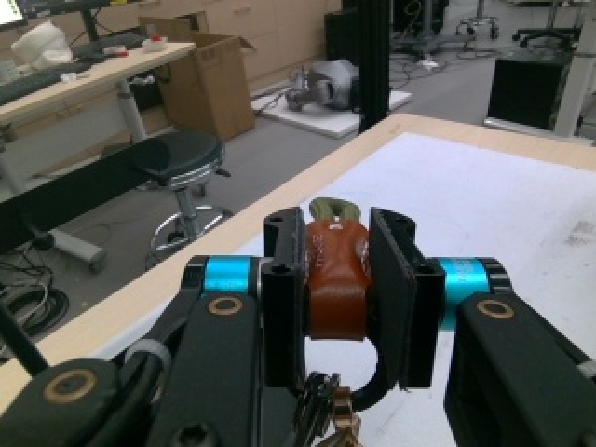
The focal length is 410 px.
What's the depth to the brown leather strap at x=336, y=280 in feet? Digits only.
Answer: 0.3
How far apart are the brown leather strap at x=336, y=280 and point x=118, y=243 in real space, point to point in feet? Digits only.
Answer: 5.7
What distance separates point x=114, y=228 from the camera in feet? Digits only.
Answer: 5.8
Tell me the distance from the viewpoint to point x=513, y=49. Use feet. Digits only.
Answer: 10.7
